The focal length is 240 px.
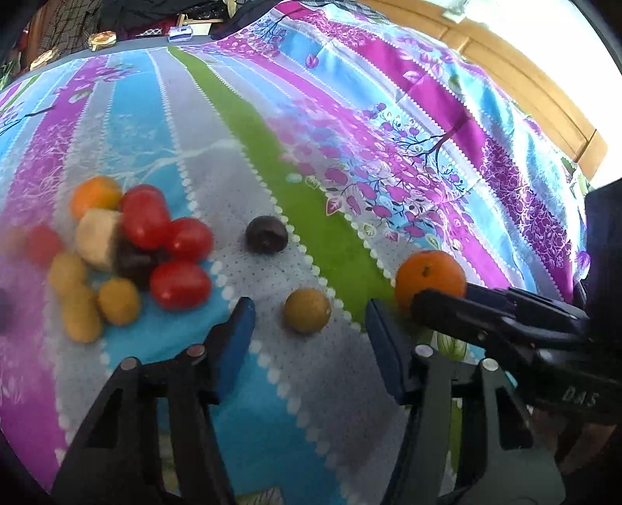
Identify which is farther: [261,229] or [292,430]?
[261,229]

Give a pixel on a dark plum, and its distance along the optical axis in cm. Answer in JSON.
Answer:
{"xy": [268, 235], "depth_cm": 13.8}

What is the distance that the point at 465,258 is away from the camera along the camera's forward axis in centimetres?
22.7

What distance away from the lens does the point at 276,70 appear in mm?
422

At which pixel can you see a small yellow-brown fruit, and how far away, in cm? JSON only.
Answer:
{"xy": [306, 316], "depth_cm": 10.9}

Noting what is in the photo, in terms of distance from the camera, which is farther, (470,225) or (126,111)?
(470,225)

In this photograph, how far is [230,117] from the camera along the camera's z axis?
229mm

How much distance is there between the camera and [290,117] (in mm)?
275

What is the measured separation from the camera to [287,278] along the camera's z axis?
0.14 meters

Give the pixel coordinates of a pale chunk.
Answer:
(96, 238)

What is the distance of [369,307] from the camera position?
0.11 metres

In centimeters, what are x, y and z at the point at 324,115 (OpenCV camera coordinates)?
(2.5, -20.0, 32.0)

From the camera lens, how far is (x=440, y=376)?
0.195 ft

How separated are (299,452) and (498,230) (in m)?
0.42

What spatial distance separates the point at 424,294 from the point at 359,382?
2.25 inches

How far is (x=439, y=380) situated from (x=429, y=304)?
0.04 metres

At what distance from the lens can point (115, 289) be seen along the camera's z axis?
0.267 ft

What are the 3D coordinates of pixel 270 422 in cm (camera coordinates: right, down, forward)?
(-1.6, 7.8, 8.5)

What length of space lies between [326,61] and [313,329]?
570 millimetres

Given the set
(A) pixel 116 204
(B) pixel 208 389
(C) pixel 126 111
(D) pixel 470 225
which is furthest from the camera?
(D) pixel 470 225
